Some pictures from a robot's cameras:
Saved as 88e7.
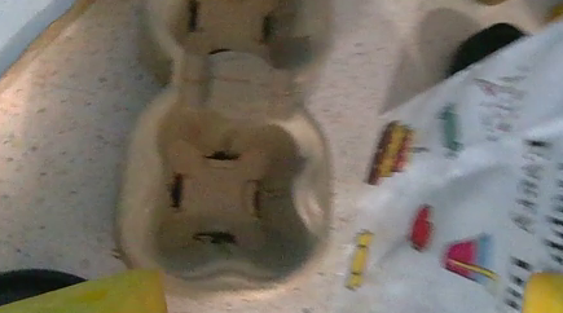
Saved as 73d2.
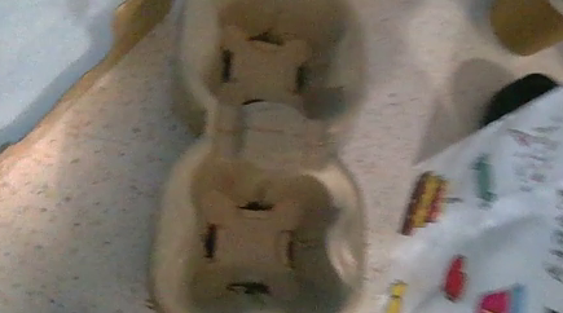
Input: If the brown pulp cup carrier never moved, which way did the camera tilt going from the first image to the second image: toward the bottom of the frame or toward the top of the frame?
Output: toward the top of the frame
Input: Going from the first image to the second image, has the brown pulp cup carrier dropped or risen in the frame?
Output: dropped
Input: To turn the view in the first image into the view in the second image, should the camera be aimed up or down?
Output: up
